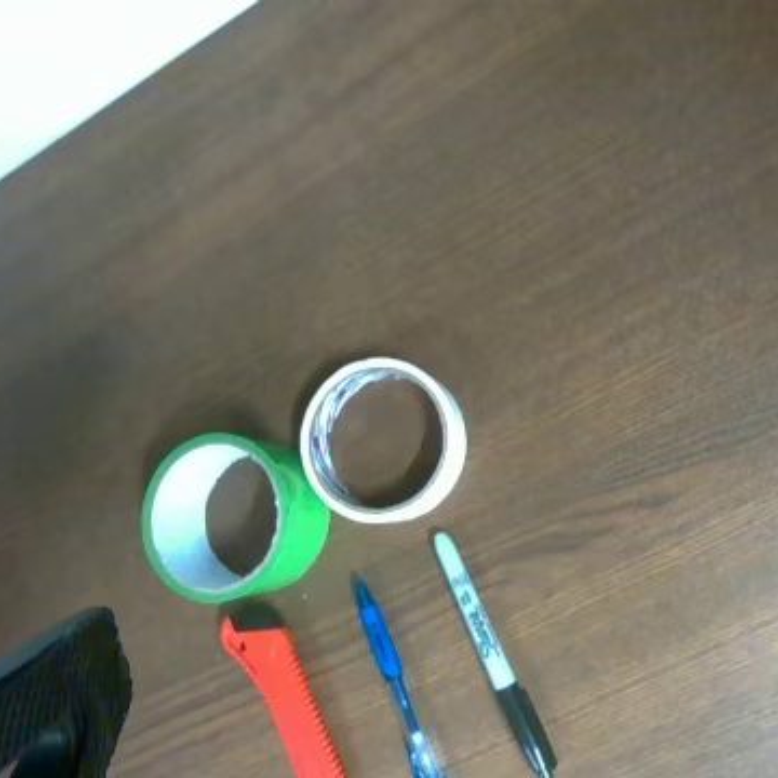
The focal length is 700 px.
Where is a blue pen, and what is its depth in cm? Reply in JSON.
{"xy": [387, 666], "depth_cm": 37.7}
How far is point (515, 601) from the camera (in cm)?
37.6
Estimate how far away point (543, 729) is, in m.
0.36
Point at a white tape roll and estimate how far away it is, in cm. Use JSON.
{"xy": [381, 368], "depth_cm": 39.4}
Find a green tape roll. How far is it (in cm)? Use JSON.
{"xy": [191, 569], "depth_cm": 38.8}
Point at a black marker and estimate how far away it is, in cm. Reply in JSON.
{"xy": [526, 727], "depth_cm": 35.8}
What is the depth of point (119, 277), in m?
0.47
